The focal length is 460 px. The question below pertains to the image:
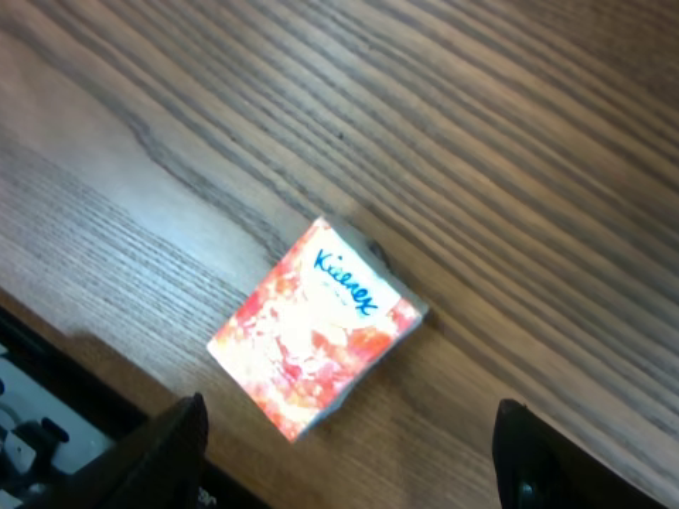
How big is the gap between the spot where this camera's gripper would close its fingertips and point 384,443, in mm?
118

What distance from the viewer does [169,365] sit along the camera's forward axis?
22.3 cm

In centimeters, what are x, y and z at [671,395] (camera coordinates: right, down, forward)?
(12.6, 5.3, 17.0)

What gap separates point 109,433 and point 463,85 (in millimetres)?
212

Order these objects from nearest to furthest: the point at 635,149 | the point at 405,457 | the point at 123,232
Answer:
1. the point at 635,149
2. the point at 405,457
3. the point at 123,232

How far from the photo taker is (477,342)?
185mm

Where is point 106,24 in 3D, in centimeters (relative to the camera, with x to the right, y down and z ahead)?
(-10.5, -10.4, 20.7)

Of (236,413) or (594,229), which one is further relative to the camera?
(236,413)

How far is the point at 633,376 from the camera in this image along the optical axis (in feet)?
0.56

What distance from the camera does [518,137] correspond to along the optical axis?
0.561ft

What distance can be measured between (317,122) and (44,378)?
0.17 meters

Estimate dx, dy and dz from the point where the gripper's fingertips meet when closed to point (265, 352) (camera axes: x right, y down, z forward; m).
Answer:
(-0.030, 0.003, 0.083)

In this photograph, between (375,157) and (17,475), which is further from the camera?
(17,475)

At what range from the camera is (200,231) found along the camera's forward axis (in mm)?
209

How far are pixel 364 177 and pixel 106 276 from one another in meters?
0.14

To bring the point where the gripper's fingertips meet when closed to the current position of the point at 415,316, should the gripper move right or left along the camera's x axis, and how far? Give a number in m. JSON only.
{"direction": "right", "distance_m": 0.025}

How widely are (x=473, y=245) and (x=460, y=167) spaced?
1.22 inches

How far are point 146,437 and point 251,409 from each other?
148mm

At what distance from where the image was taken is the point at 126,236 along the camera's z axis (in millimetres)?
219

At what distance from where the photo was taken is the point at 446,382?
19.0 cm

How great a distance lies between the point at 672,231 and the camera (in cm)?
16.2

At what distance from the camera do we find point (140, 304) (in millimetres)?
222

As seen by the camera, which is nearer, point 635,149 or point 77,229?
point 635,149

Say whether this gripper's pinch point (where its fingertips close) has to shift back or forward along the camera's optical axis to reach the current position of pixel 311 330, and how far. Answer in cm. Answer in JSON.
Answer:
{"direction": "forward", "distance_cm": 7.6}

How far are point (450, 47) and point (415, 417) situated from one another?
5.94 inches

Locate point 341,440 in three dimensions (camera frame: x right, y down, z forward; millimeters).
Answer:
(1, 83, 206)

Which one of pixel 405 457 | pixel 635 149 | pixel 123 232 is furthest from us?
pixel 123 232
